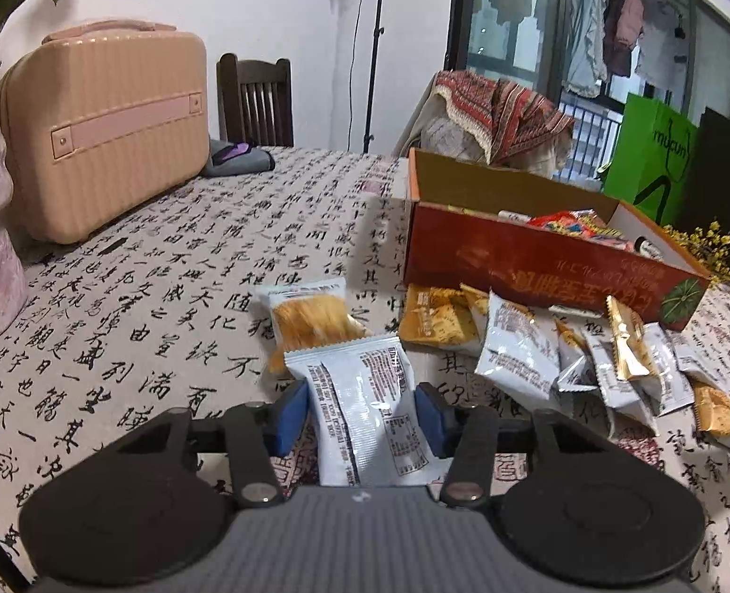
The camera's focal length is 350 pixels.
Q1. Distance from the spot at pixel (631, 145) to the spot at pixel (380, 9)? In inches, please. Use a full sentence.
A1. The distance separating the spot at pixel (380, 9) and the spot at pixel (631, 145) is roughly 54.8 in.

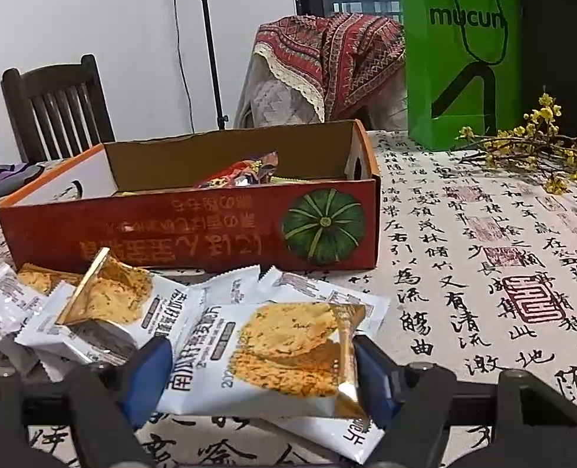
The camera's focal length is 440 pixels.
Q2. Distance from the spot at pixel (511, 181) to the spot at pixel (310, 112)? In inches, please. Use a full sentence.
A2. The distance separating the spot at pixel (310, 112) and the spot at pixel (511, 181) is roughly 30.0 in.

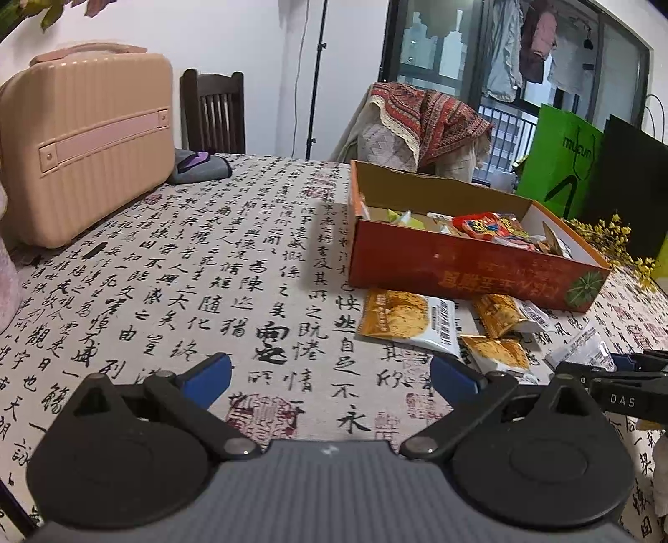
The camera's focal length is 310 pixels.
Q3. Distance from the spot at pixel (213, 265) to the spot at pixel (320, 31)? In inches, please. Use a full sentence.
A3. The distance separating the spot at pixel (320, 31) and the spot at pixel (213, 265) is roughly 64.9 in.

